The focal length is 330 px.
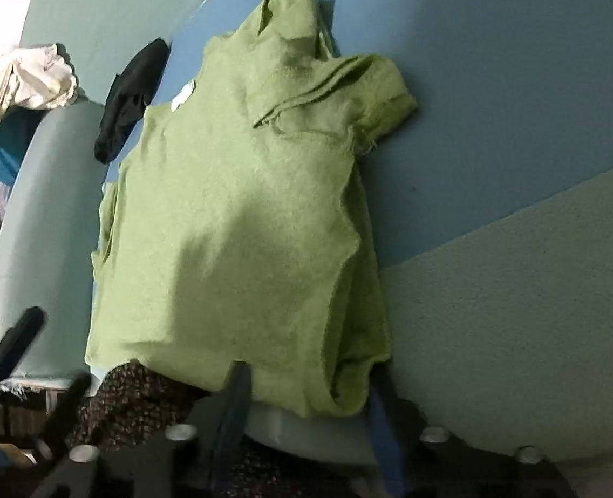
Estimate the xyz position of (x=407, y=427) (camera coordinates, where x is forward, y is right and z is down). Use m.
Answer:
(0.083, 0.030, 0.051)

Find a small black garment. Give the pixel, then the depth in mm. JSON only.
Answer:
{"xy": [131, 95], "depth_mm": 453}

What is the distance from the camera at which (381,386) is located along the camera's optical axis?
105 millimetres

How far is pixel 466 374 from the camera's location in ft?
0.308

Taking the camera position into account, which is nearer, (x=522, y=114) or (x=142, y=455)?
(x=142, y=455)

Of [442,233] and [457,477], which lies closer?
[457,477]

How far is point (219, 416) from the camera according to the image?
3.29 inches

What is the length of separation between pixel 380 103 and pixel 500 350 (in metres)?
0.108

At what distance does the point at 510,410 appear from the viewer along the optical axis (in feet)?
0.262

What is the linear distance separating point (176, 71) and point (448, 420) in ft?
1.763

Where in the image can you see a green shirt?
(245,209)

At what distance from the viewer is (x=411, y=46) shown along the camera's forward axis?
136 mm

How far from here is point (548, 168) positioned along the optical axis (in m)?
0.088

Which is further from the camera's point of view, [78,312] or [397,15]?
[78,312]

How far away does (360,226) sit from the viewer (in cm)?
13.5

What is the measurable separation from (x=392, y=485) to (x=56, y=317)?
63.7 centimetres

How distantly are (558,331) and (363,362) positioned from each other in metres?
0.072

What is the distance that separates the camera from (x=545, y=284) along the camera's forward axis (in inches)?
3.26

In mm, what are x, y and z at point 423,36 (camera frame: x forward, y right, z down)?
(132, 58, -107)
